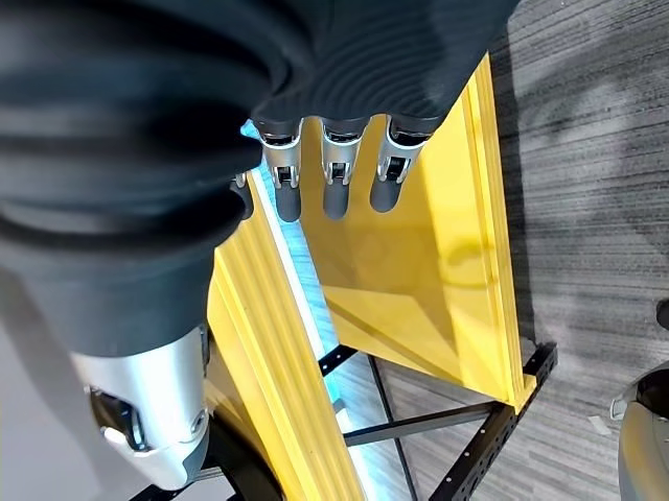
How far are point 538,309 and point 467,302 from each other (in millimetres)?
226

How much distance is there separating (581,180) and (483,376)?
1.173ft

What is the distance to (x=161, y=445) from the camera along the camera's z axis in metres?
0.079

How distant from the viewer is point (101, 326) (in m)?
0.061

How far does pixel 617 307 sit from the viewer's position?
1.801 feet

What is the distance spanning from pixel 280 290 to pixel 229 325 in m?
0.051

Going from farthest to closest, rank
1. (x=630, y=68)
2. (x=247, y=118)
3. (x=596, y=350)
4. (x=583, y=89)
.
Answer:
(x=596, y=350), (x=583, y=89), (x=630, y=68), (x=247, y=118)

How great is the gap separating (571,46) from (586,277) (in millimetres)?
364

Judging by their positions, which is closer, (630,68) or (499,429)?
(630,68)

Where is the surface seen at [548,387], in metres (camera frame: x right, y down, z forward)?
(0.485, 0.255, 0.698)

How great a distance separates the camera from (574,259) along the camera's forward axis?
57.0cm

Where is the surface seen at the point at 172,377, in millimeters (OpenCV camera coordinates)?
(-33, 25, 74)

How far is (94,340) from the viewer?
0.206 ft

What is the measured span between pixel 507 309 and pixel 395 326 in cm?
23.2

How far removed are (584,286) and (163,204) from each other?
28.16 inches

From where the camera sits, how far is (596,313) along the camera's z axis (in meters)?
0.576

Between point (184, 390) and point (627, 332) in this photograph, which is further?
point (627, 332)

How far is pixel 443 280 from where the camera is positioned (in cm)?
54.9

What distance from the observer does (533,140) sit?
1.805 ft

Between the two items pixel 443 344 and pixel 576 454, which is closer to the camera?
pixel 443 344

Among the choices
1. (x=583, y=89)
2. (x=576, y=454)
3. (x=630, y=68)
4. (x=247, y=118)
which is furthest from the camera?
(x=576, y=454)

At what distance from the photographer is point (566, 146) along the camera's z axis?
1.696 feet

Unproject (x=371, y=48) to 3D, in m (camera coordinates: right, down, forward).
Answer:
(0.011, -0.048, 0.071)
